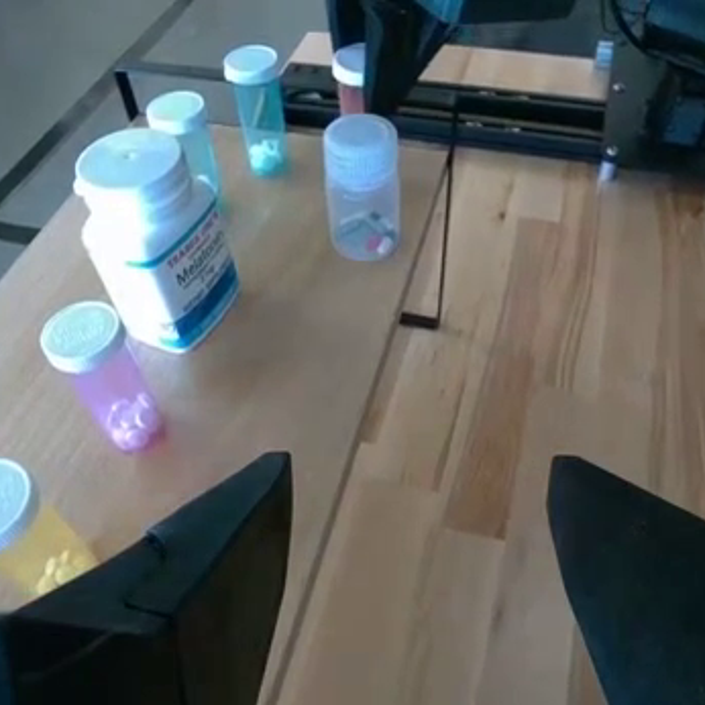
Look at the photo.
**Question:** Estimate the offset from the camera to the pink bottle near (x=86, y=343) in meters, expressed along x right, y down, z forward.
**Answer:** [-0.094, -0.010, 0.216]

